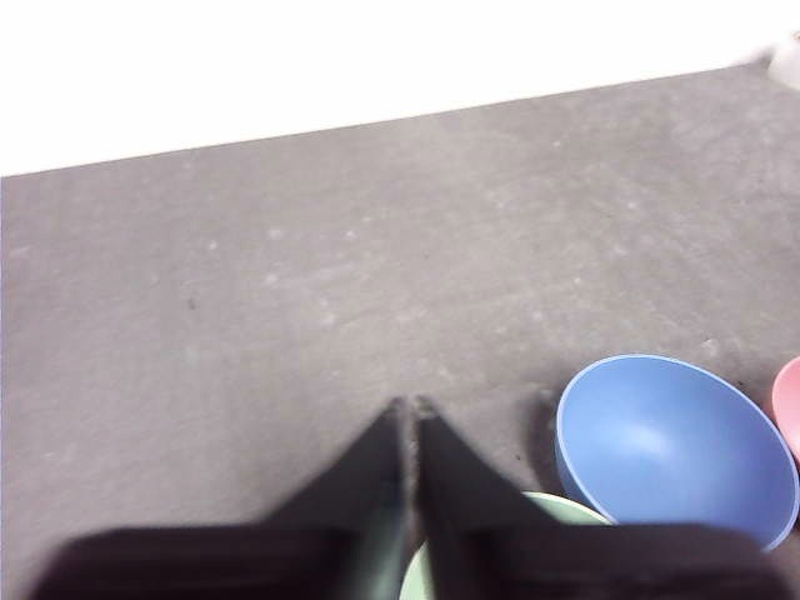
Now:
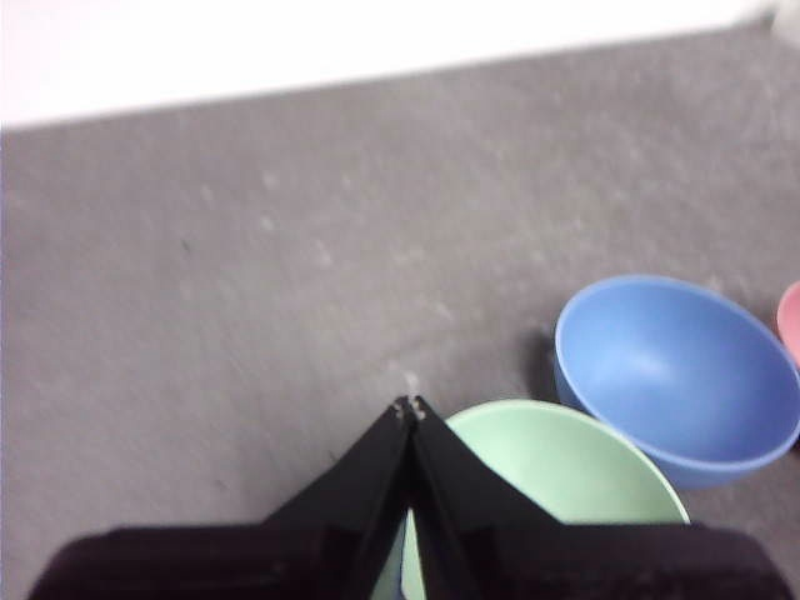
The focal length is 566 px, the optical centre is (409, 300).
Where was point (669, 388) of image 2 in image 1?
[667, 462]
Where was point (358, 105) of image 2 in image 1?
[361, 152]
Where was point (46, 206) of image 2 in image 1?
[54, 261]
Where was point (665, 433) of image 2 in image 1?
[663, 510]
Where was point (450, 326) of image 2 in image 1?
[452, 392]
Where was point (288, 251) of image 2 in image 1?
[292, 310]
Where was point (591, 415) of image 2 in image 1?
[591, 507]
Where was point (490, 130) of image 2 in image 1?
[491, 179]
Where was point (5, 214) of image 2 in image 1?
[13, 268]
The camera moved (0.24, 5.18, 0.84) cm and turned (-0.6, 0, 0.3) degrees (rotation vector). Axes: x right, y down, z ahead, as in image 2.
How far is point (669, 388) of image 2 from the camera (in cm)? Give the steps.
Same point in image 1: (667, 462)
Lens distortion: small
With the camera's turn undone = (667, 462) rotated by (0.6, 0, -0.3) degrees = (667, 454)
Shift in y = 454 - 388 = 66 px
Pixels from centre = 454 - 300 = 154 px
Depth = (focal length × move down - pixels from centre × move ahead) / shift = (566 × 5.18 - 154 × 0.84) / 66 = (2931.88 - 129.36) / 66 = 2802.52 / 66 = 42.5 cm
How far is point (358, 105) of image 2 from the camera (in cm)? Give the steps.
Same point in image 1: (361, 152)
Lens distortion: small
With the camera's turn undone = (361, 152) rotated by (0.6, 0, -0.3) degrees = (360, 146)
Shift in y = 146 - 105 = 41 px
Pixels from centre = 146 - 300 = -154 px
Depth = (focal length × move down - pixels from centre × move ahead) / shift = (566 × 5.18 - (-154) × 0.84) / 41 = (2931.88 - (-129.36)) / 41 = 3061.24 / 41 = 74.7 cm
